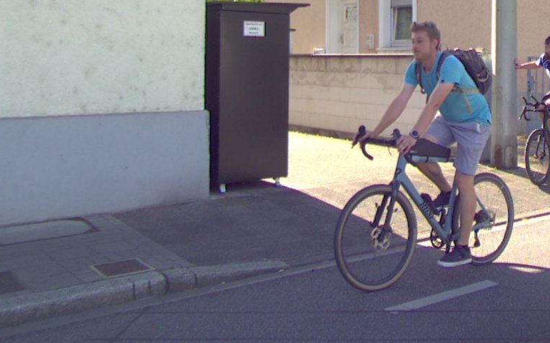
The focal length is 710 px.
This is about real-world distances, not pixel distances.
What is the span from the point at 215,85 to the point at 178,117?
629mm

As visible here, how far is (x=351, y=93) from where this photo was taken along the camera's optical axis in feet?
39.7

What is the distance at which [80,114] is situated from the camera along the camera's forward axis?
6742 millimetres

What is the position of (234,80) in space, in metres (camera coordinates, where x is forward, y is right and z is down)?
(7.54, -0.41, -0.92)

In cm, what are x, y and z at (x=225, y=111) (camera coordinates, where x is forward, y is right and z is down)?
(756, -50, -61)

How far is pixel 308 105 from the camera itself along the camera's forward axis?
1321 cm

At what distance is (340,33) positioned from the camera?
1829 cm

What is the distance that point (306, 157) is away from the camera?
10112mm

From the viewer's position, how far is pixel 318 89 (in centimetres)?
1291

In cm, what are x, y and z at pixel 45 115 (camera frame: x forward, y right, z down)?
(656, -198, -50)

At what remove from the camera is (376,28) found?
54.4 feet

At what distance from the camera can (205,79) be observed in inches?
289

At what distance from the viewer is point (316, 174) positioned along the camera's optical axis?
859 centimetres

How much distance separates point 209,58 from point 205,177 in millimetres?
1266
